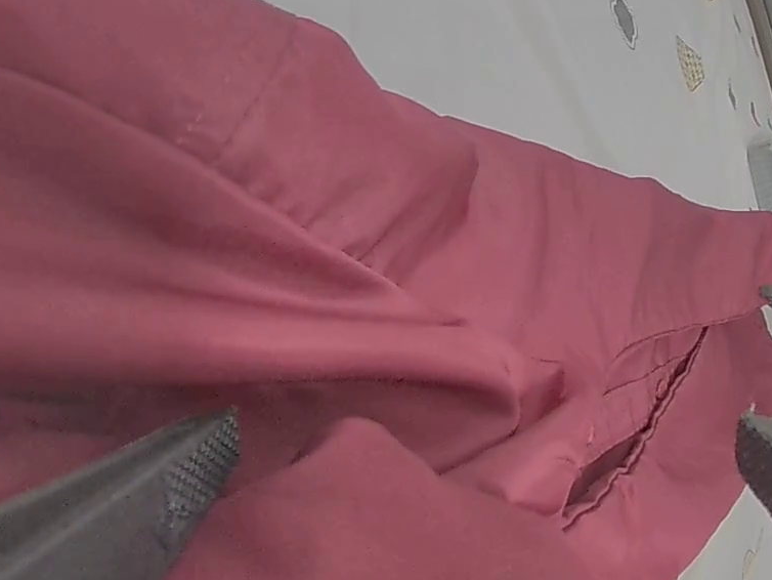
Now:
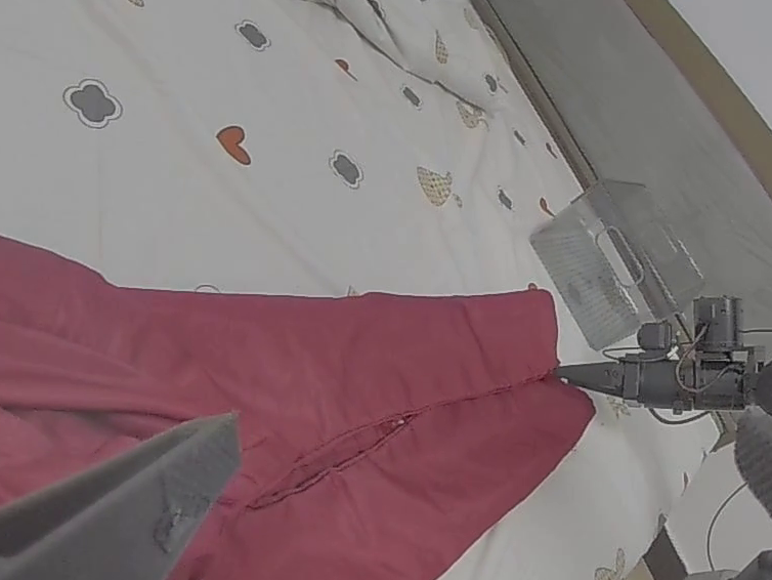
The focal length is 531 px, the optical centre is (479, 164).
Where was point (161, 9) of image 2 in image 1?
out of view
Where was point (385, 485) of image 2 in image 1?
[660, 482]
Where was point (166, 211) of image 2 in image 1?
[447, 31]
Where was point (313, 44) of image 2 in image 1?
out of view
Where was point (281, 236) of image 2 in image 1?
[573, 99]
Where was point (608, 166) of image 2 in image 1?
out of view
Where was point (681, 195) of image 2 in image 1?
out of view
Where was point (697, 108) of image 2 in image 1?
out of view
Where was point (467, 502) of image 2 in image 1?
[712, 495]
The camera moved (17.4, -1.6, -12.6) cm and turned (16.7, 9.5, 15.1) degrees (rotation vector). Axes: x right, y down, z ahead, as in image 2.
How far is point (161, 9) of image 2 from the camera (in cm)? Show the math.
Same point in image 1: out of view, so can't triangulate
Depth by eye ≈ 48.0 cm
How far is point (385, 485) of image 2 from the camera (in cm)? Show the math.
Same point in image 1: (660, 482)
Lens distortion: too large to triangulate
Depth by eye ≈ 33.5 cm
